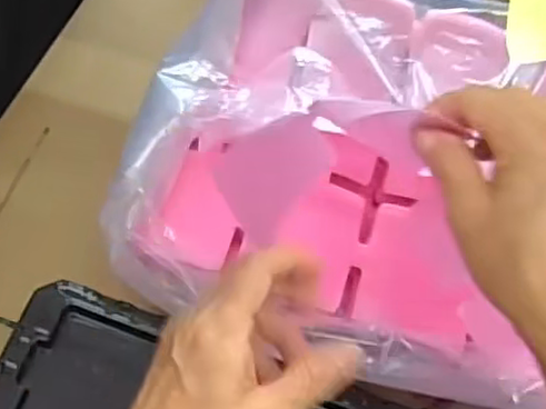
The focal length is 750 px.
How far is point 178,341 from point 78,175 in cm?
40.0

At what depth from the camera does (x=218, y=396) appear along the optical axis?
328 mm

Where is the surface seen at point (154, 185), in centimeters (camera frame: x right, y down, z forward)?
(-8.2, -1.3, 49.4)

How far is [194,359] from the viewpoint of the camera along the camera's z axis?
1.094 feet

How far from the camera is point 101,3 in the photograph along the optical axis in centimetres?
82.9

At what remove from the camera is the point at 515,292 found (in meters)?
0.340

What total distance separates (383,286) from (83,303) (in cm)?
20.7

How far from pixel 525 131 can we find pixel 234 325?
15.5 centimetres

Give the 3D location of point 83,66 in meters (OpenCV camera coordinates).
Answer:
(-0.203, -0.147, 0.764)

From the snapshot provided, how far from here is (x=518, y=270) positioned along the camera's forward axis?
0.338 metres

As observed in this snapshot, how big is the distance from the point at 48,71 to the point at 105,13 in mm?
112

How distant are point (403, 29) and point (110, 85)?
0.300m

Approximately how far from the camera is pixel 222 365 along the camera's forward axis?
0.332m

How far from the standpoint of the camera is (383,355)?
0.441m

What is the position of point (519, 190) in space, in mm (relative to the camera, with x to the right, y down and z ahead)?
(103, -7, 341)

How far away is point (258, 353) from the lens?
39.3cm

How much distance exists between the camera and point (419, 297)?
0.531 m
